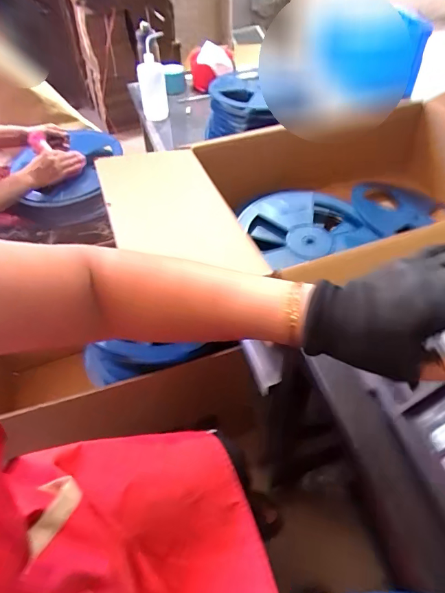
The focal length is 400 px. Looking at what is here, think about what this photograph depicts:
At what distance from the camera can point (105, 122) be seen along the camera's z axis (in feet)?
7.334

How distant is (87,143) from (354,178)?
0.800 m

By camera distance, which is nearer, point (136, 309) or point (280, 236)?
point (136, 309)

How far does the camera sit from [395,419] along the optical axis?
0.432 m

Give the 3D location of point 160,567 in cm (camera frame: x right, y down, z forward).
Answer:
(-7.8, 34.0, 51.3)

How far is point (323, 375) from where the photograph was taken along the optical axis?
48.1 cm

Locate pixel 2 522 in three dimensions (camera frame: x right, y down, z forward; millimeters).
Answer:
(-143, 147, 266)

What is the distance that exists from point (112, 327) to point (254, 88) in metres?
1.079

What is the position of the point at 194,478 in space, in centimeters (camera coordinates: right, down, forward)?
(-3.8, 25.0, 55.8)

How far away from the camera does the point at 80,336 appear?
36.1 cm

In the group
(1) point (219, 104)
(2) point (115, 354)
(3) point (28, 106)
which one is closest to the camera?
(2) point (115, 354)

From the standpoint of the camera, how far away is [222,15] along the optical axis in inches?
95.63

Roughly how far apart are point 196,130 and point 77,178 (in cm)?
56.8

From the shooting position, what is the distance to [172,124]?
1522 millimetres

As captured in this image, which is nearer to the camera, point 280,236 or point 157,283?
point 157,283

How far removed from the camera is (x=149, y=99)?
1.563 m

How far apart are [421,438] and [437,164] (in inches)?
33.41

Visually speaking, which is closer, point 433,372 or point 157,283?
point 433,372

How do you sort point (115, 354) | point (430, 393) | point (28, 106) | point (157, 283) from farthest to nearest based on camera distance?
point (28, 106) > point (115, 354) > point (430, 393) > point (157, 283)

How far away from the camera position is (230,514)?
22.02 inches

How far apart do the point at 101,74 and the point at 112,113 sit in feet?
0.614

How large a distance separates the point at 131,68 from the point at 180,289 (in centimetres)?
201.7

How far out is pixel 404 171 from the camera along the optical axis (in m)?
1.079
